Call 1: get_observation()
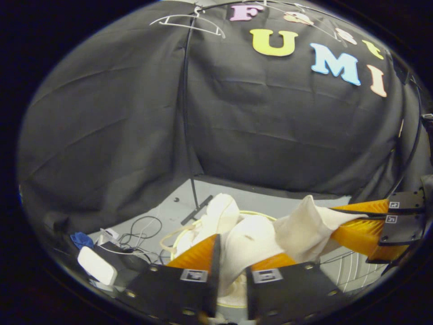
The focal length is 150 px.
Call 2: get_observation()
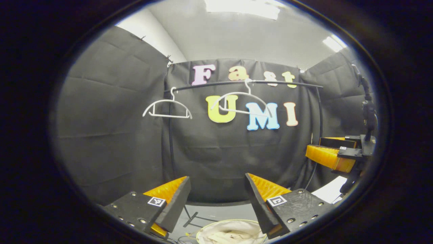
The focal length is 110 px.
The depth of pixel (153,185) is 0.73 m.
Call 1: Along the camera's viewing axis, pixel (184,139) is 1.06 m out.
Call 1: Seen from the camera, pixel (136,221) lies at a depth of 0.84 m.
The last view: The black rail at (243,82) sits 0.50 m from the camera.
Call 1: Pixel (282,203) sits 0.93 m from the camera.
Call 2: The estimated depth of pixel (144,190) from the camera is 0.61 m.
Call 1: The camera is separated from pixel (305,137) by 0.74 m.
